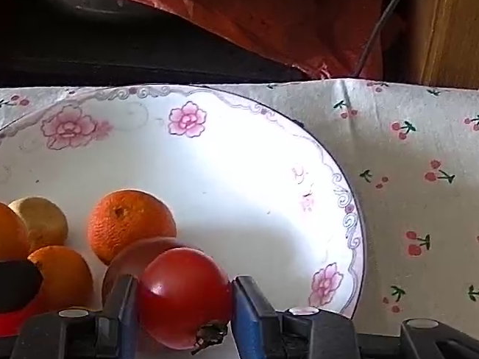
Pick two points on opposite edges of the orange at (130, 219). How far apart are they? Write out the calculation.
Actual size ≈ 3.4 cm
Endpoints: (87, 237), (165, 205)
Apparent size = √((165 − 87)² + (237 − 205)²) = 84 px
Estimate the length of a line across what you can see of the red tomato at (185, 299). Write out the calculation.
Actual size ≈ 2.7 cm
Endpoints: (185, 247), (185, 349)
Apparent size = 349 − 247 = 102 px
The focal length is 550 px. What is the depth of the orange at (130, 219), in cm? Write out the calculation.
Depth = focal length × actual size / apparent size = 550 × 3.4 / 84 = 22.3 cm
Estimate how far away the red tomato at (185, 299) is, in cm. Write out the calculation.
Depth = focal length × actual size / apparent size = 550 × 2.7 / 102 = 14.6 cm
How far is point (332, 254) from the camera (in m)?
0.198
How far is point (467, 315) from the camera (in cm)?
19.5
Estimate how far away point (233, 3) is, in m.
0.344
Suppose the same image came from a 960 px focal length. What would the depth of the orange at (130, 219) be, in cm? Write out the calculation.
Depth = focal length × actual size / apparent size = 960 × 3.4 / 84 = 38.9 cm
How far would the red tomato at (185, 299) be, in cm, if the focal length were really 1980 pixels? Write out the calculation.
Depth = focal length × actual size / apparent size = 1980 × 2.7 / 102 = 52.4 cm
